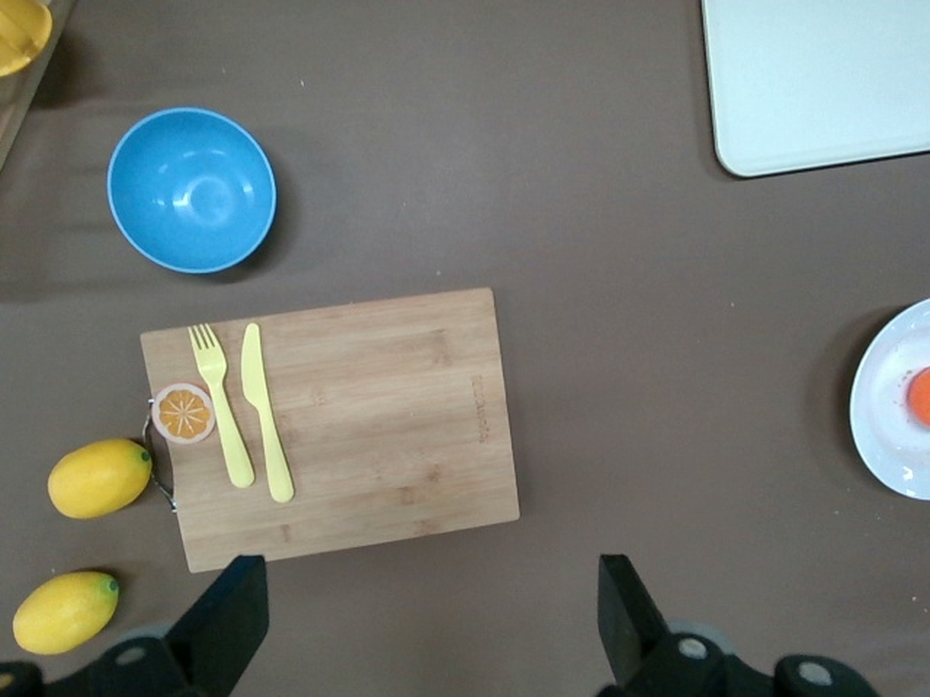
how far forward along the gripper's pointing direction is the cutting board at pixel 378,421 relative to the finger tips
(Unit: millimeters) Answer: About 383 millimeters.
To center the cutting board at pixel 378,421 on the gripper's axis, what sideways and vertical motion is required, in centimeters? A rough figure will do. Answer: Left by 8 centimeters, down by 4 centimeters.
